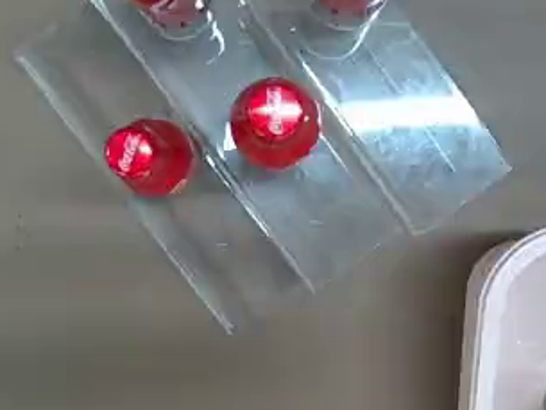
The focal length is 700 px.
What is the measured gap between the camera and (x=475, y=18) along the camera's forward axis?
1.878ft

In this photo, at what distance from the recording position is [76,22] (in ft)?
1.90

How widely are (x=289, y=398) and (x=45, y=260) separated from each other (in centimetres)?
24.0

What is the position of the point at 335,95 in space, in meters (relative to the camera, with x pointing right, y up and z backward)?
(0.044, 0.075, -0.485)

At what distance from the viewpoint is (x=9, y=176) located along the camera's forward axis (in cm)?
59.0

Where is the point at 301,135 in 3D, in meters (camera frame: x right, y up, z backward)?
(0.014, 0.033, -0.339)

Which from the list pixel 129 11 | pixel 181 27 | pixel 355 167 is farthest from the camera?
pixel 129 11

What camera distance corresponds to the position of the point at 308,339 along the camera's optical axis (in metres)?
0.59

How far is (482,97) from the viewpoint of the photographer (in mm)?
576

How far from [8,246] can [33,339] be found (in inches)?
3.26

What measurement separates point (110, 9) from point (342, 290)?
299 mm

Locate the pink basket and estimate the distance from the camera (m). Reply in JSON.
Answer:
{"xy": [491, 358], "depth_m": 0.452}

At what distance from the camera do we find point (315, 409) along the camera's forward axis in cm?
59.6

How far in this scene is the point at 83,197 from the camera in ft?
1.93

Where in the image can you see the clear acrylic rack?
(299, 212)

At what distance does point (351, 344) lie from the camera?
23.31 inches

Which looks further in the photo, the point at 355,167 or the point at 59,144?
the point at 59,144

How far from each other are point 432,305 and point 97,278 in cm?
28.7

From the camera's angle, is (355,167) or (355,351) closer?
(355,167)
